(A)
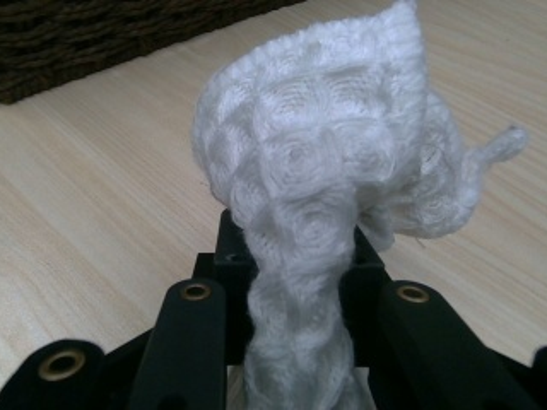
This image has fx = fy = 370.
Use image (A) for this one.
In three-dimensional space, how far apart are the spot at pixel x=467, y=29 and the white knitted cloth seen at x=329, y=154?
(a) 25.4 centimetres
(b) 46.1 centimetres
a
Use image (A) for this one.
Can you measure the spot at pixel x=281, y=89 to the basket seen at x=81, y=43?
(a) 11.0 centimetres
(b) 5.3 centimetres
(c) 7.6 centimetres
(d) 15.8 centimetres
d
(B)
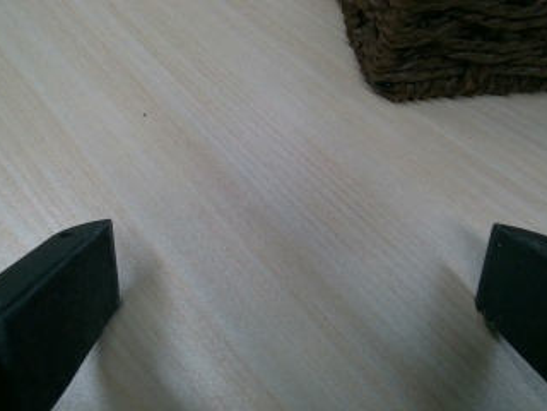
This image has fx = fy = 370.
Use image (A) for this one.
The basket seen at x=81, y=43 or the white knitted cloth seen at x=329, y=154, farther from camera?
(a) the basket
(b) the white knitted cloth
a
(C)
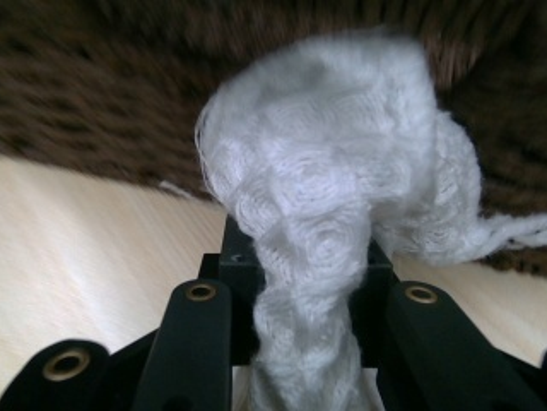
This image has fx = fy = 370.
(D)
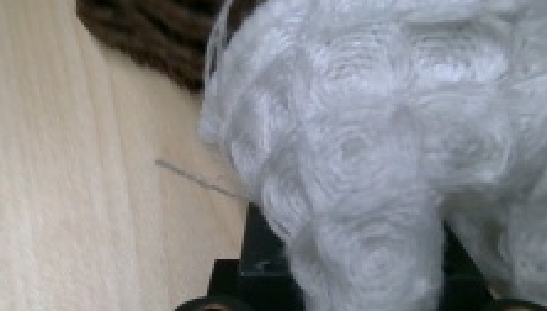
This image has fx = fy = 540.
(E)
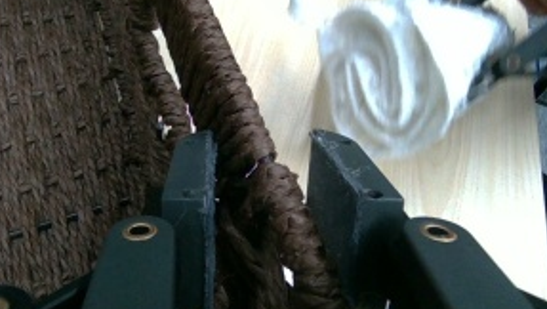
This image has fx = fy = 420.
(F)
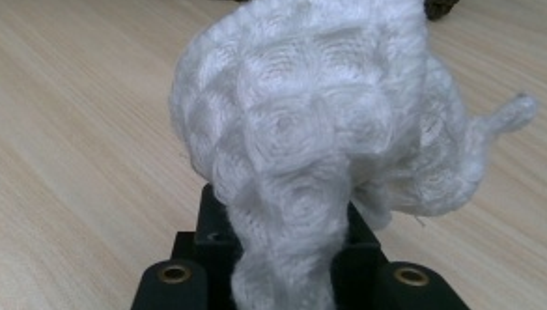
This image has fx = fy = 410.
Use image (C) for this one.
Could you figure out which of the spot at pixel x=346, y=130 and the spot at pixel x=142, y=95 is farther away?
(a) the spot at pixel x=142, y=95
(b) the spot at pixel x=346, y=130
a
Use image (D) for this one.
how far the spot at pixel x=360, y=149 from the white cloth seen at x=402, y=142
0.5 centimetres.
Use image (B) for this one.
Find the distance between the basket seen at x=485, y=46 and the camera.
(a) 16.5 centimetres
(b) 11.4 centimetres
b
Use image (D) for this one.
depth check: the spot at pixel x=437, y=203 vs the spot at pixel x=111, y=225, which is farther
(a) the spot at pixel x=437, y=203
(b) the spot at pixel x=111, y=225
b
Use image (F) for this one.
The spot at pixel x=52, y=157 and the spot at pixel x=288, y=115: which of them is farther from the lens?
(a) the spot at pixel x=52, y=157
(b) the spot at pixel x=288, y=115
a
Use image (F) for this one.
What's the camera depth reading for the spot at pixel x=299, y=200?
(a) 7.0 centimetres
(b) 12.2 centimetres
a
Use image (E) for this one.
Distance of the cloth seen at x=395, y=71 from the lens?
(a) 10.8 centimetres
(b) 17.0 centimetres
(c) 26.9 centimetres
b
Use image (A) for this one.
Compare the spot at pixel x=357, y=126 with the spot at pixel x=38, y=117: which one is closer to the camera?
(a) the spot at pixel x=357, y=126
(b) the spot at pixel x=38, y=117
a
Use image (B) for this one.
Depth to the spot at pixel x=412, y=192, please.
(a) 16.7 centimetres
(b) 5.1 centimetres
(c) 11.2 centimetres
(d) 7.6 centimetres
c
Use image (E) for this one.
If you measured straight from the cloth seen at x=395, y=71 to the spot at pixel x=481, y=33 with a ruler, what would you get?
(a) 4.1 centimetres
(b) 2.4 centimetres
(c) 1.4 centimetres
a
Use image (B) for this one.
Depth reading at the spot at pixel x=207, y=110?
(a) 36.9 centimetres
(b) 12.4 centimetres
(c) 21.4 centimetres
b
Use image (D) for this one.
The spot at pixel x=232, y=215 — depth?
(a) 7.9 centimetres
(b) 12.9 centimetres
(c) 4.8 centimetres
b
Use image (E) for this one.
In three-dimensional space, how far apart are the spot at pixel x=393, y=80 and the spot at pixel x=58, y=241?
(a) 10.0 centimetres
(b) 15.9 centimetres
b
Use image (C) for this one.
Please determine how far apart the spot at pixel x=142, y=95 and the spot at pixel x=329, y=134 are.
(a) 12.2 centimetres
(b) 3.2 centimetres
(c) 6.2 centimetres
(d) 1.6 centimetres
c
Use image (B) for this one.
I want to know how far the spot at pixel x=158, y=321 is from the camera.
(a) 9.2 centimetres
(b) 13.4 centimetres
a
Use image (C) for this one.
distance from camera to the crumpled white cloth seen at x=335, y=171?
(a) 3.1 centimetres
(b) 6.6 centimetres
b
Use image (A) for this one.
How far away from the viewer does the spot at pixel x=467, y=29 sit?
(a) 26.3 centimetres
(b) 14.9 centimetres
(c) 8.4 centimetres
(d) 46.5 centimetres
a
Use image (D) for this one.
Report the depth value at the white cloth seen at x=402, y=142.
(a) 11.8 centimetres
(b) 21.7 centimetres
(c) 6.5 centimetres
c
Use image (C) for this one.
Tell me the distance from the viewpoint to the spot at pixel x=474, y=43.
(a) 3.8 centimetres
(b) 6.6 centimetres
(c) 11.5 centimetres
b
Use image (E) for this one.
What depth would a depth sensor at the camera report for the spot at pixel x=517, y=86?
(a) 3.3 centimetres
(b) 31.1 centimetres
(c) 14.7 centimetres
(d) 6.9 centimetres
b
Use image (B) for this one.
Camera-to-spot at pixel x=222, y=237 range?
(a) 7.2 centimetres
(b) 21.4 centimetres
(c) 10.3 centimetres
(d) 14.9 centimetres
c
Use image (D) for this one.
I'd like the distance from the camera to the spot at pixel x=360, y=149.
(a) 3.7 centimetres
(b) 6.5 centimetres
b
